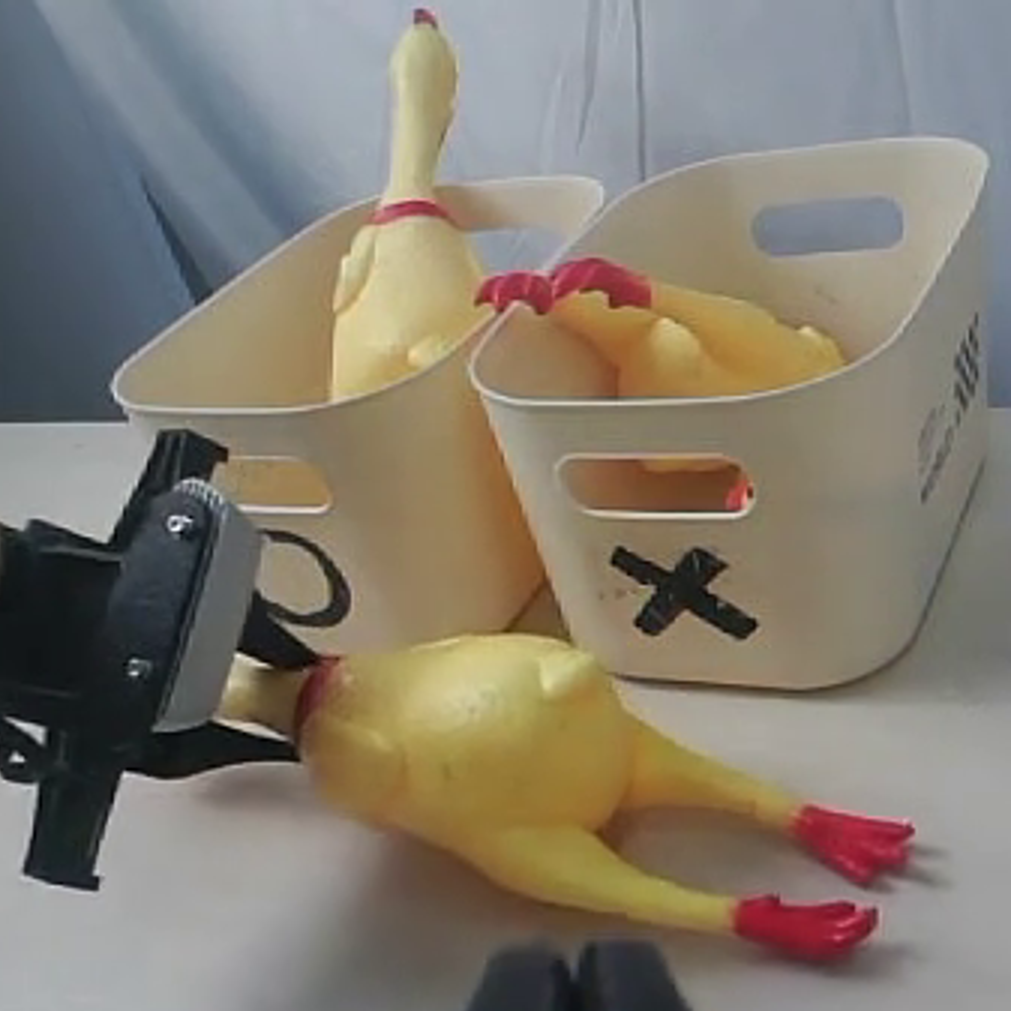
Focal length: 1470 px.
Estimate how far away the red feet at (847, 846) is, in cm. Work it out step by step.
True span ≈ 3.8 cm
Endpoints: (796, 838), (906, 857)
Span in the image = sqrt((906 - 796)^2 + (857 - 838)^2) = 112 px
Distance = focal length * true span / span in the image = 1470 * 3.8 / 112 = 49.9 cm
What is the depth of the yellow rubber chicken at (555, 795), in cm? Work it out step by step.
True span ≈ 8.2 cm
Endpoints: (512, 889), (609, 680)
Span in the image = sqrt((609 - 512)^2 + (889 - 680)^2) = 230 px
Distance = focal length * true span / span in the image = 1470 * 8.2 / 230 = 52.4 cm
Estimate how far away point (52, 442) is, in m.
1.031
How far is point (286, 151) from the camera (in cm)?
108.8
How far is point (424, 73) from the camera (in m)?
0.693
